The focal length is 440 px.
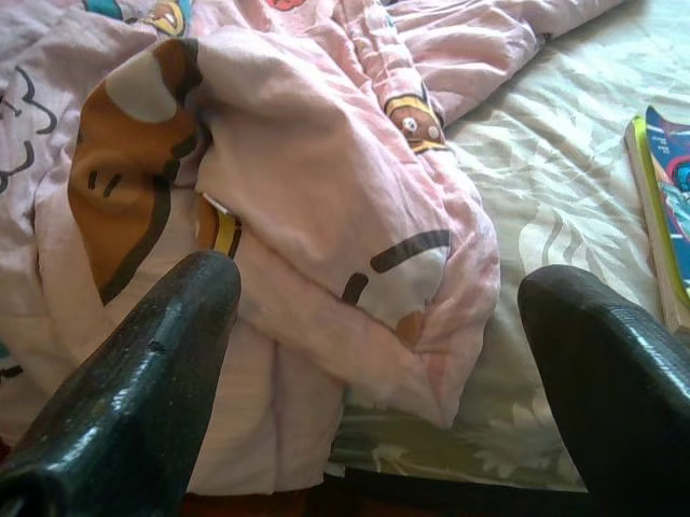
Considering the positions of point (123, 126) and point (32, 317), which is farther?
point (32, 317)

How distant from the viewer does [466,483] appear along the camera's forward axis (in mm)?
412

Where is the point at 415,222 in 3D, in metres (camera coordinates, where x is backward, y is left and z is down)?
(-0.245, -0.039, -0.019)

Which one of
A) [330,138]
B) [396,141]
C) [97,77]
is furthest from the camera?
[97,77]

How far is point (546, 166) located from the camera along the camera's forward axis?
353 mm

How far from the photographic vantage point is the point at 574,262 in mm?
292

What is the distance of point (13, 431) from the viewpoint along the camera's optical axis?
1.332 feet

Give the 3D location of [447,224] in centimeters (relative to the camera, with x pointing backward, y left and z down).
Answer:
(-25.8, -6.0, -1.9)

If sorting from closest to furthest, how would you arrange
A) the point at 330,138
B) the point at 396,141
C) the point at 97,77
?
the point at 330,138 → the point at 396,141 → the point at 97,77

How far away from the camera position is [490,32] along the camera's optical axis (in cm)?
41.2

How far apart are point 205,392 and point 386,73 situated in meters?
0.349

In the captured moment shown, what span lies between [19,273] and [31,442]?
1.053 feet

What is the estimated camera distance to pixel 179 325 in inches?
2.72

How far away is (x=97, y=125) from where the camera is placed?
24.6cm

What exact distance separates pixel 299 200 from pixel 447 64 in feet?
0.803

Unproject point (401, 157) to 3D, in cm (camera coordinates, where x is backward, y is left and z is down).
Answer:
(-29.0, -3.6, -6.6)

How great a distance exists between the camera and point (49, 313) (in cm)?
30.4

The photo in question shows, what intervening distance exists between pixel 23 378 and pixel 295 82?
1.103 feet

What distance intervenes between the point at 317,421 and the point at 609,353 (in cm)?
27.0

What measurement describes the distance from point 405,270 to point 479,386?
103mm

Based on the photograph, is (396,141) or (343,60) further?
(343,60)

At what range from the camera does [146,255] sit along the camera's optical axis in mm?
256
